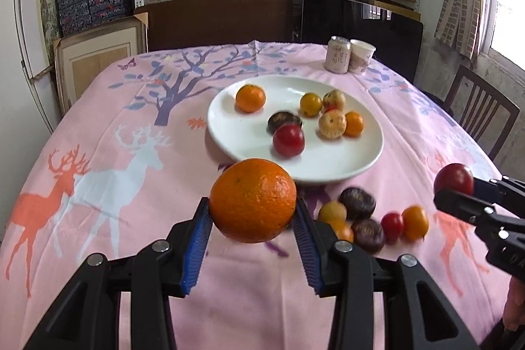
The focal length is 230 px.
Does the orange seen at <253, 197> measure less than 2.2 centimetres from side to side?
no
